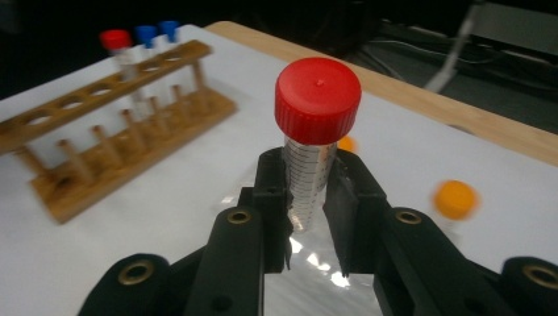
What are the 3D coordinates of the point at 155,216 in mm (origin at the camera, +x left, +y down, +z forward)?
(123, 59, 286)

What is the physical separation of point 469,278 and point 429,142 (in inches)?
13.50

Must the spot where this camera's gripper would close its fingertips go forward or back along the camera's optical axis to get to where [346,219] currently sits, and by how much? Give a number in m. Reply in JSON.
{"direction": "back", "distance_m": 0.035}

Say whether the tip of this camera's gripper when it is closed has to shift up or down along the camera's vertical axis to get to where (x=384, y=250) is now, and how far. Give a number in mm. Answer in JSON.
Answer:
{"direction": "down", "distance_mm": 17}

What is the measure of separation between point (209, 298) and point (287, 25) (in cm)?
165.9

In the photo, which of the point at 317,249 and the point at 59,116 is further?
the point at 59,116

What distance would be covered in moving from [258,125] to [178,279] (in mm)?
326

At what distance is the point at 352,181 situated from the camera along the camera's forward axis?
0.08 meters

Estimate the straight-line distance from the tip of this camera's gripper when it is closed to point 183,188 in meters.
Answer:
0.23

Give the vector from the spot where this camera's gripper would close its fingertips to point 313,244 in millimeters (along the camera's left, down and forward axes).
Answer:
(-19, 62, 113)

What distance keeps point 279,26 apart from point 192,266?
5.423 feet

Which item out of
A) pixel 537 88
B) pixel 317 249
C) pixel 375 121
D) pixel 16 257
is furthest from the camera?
pixel 537 88

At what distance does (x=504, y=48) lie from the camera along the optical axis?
1.70 m

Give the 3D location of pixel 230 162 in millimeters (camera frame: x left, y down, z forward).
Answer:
(56, 6, 337)

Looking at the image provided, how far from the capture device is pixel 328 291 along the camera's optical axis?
22.0 centimetres

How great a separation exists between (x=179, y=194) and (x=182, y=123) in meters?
0.10

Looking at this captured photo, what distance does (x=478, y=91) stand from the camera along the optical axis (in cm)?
150.8

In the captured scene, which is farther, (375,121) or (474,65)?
(474,65)

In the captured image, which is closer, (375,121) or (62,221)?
(62,221)

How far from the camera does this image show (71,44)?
2.749 feet

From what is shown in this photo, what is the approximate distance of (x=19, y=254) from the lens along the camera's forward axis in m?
0.26

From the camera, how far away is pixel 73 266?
0.826 feet

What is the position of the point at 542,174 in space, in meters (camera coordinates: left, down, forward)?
(-0.296, 0.019, 0.318)

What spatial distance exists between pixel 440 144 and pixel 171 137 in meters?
0.33

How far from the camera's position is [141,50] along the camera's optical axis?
0.53 metres

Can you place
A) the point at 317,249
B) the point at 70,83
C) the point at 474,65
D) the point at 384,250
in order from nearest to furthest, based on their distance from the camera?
the point at 384,250 → the point at 317,249 → the point at 70,83 → the point at 474,65

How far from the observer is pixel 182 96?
12.83 inches
